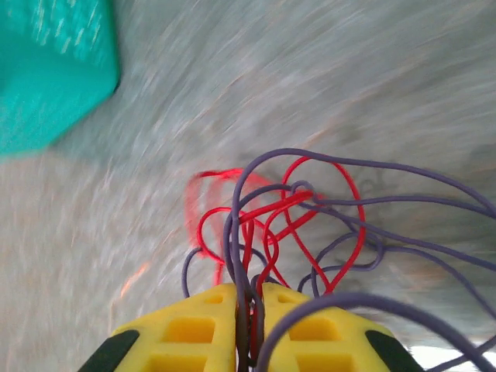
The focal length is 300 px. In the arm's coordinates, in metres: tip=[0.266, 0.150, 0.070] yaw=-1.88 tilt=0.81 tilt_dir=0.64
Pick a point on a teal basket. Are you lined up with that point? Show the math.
Teal basket: pixel (46, 70)
Going straight down, the gripper lands at: (333, 260)
Gap right in the image ≈ -0.165 m
Gap up in the image ≈ 0.107 m
Image right, in the arm's axes = (cos(yaw), sin(yaw)) = (cos(-1.88), sin(-1.88)) = (-0.304, -0.953)
Image up, in the arm's axes = (-sin(yaw), cos(yaw)) = (0.953, -0.304)
Move = gap right × image right + gap up × image up = -0.165 × (-0.304, -0.953) + 0.107 × (0.953, -0.304) = (0.152, 0.125) m
Target = tip + move = (0.266, 0.150) + (0.152, 0.125) = (0.418, 0.275) m
Distance to move = √(0.152² + 0.125²) = 0.197 m
Lined up (within 0.02 m)? 0.197 ≥ 0.02, so no
